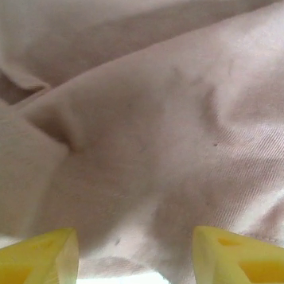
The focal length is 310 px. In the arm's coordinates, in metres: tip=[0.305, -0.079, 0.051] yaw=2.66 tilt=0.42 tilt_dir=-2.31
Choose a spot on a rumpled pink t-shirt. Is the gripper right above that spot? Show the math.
Rumpled pink t-shirt: at (175, 96)
Going straight down, the gripper lands at: (129, 220)
Error right in the image ≈ 0.018 m
Error up in the image ≈ 0.045 m
Image right, in the arm's axes = (cos(yaw), sin(yaw)) = (cos(2.66), sin(2.66)) = (-0.886, 0.463)
Image up, in the arm's axes = (-sin(yaw), cos(yaw)) = (-0.463, -0.886)
Move = error right × image right + error up × image up = 0.018 × (-0.886, 0.463) + 0.045 × (-0.463, -0.886) = (-0.037, -0.032) m
New position = tip + move = (0.305, -0.079) + (-0.037, -0.032) = (0.268, -0.111) m
Length of the move = √((-0.037)² + (-0.032)²) = 0.049 m
Lined up (within 0.02 m)? 0.049 ≥ 0.02, so no
